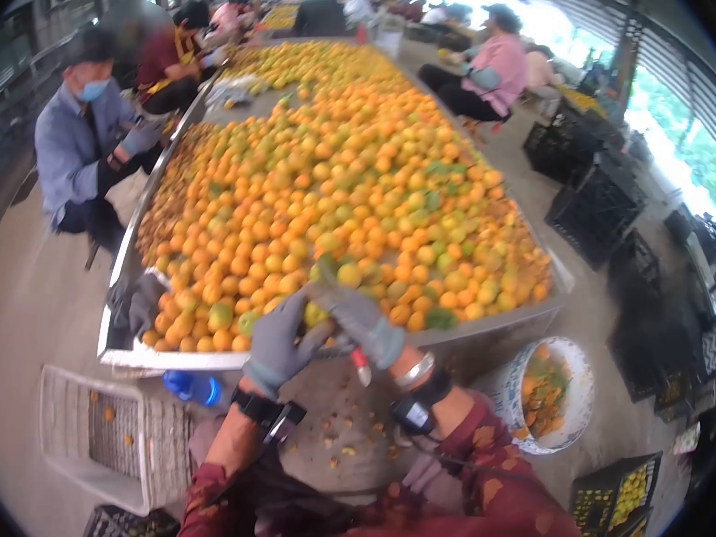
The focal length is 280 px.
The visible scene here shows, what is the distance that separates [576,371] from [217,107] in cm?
163.0

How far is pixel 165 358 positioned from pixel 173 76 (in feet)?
4.548

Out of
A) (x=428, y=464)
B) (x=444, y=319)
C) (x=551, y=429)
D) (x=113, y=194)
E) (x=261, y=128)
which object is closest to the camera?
(x=428, y=464)

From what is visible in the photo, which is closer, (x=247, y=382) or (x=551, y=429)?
(x=247, y=382)

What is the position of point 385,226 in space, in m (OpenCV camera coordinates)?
(0.062, -0.093, 0.606)

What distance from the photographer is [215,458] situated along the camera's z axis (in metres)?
0.257

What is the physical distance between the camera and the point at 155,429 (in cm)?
48.0

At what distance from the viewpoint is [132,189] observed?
3.714ft

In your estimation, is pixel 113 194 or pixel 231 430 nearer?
pixel 231 430

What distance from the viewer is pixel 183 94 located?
1195mm

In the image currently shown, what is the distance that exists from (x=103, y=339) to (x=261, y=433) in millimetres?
399

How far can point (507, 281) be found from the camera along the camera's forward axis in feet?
1.772

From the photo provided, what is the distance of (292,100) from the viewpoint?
955 millimetres

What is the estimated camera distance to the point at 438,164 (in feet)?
2.127

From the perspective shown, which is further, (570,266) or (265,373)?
(570,266)

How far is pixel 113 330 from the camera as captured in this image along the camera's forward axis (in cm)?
37.5

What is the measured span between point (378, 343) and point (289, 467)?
64.3 centimetres

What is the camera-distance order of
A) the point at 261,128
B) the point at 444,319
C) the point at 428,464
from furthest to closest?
the point at 261,128 > the point at 444,319 > the point at 428,464

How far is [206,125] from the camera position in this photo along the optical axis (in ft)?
2.562

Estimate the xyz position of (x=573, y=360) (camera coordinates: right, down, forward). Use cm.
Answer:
(62.3, 26.8, 57.7)

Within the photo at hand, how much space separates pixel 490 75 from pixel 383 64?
2.122 ft

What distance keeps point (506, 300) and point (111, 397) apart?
1.288 meters

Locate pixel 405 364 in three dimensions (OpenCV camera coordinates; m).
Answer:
(0.059, 0.120, 0.325)
